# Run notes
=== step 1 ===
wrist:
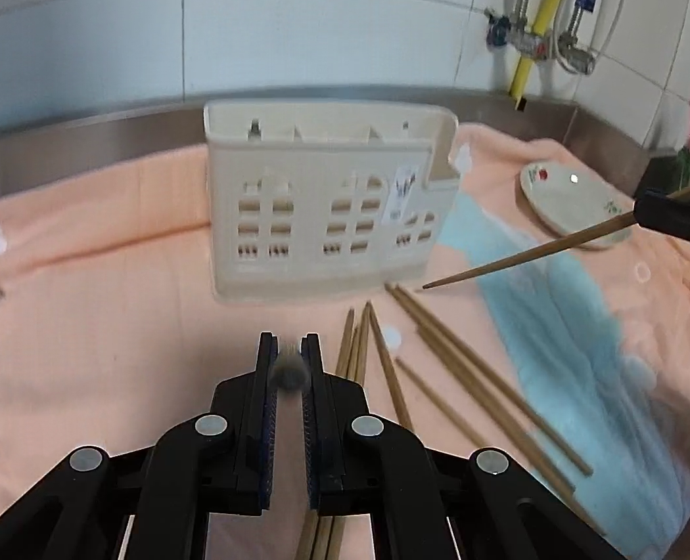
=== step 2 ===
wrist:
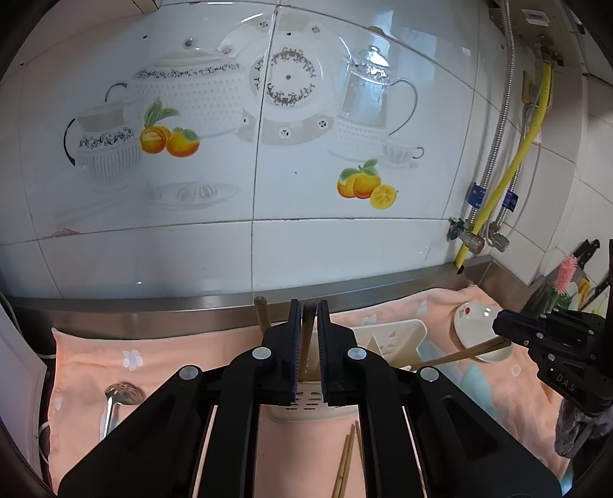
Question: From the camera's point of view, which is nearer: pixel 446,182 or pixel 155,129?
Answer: Pixel 155,129

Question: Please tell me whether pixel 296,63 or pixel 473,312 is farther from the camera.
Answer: Pixel 473,312

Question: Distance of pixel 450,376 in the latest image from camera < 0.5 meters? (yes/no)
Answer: Yes

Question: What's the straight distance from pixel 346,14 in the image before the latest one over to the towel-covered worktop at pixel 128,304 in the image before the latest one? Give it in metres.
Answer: Around 0.336 meters

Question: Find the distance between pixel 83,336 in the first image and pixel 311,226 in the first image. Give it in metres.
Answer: Around 0.189 meters

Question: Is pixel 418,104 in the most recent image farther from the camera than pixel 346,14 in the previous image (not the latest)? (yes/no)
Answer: No

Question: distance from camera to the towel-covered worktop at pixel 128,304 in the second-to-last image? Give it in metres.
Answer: Around 0.286 meters

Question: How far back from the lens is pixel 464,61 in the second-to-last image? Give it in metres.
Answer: Around 0.442 meters

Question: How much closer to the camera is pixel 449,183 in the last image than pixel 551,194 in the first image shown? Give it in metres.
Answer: 0.184 meters

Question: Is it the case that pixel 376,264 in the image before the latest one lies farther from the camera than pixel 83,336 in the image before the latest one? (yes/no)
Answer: Yes

